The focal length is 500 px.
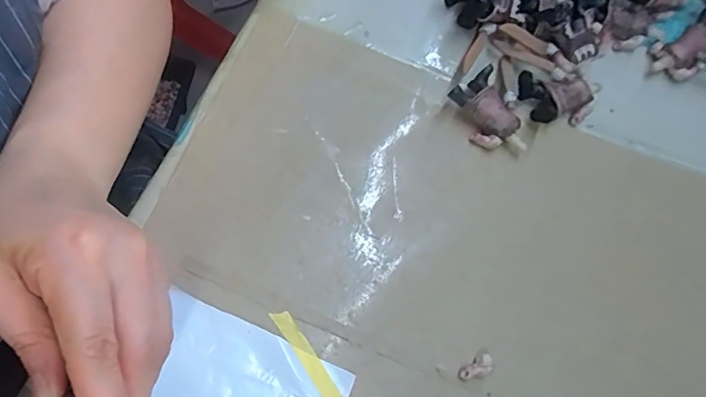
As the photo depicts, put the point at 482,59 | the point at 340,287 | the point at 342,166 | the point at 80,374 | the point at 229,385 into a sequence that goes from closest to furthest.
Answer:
the point at 80,374
the point at 229,385
the point at 340,287
the point at 342,166
the point at 482,59

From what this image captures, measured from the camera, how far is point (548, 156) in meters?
0.365

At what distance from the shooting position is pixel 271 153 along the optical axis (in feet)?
1.075

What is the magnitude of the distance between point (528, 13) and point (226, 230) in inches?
10.55

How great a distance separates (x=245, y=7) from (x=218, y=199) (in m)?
1.111

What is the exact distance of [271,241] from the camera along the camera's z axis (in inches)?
12.02

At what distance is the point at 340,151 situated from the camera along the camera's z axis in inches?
13.27

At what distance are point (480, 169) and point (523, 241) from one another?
0.055 metres

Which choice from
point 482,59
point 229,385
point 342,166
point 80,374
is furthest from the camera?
point 482,59

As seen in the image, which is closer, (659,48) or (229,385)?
(229,385)

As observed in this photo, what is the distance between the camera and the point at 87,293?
16.4cm

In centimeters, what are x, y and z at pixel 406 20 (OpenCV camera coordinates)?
(3.7, -13.1, 39.1)

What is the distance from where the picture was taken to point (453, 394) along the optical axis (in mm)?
292

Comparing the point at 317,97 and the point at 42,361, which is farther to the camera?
the point at 317,97

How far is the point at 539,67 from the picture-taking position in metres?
0.379

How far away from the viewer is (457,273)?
32.2 centimetres

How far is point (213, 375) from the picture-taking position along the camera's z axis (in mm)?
268

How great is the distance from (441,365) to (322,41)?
0.233m

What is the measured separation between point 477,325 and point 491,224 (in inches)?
2.59

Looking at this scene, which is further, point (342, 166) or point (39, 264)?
point (342, 166)

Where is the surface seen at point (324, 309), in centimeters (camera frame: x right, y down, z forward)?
(-1.8, 6.7, 29.4)

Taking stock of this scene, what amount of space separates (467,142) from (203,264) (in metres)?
0.196

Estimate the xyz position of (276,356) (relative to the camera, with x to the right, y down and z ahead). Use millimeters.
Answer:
(-44, 90, 276)
